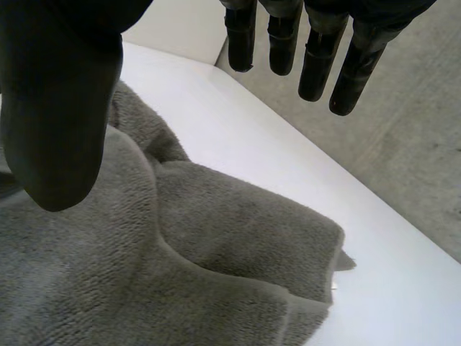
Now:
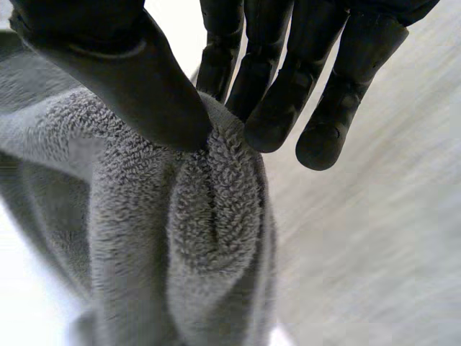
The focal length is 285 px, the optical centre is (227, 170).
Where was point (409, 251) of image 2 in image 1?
out of view
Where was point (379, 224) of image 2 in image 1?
out of view
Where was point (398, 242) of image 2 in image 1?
out of view
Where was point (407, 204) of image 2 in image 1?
out of view
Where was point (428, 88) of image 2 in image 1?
out of view
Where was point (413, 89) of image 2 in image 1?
out of view
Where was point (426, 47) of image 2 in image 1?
out of view
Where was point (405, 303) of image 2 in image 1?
out of view
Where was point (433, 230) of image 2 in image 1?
out of view
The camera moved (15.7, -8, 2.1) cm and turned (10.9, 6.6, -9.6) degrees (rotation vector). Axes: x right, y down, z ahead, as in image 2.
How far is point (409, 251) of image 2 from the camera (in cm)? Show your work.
Same point in image 1: out of view, so can't triangulate
Estimated depth ≈ 49.1 cm
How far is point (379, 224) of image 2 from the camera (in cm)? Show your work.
Same point in image 1: out of view, so can't triangulate
Estimated depth ≈ 52.5 cm
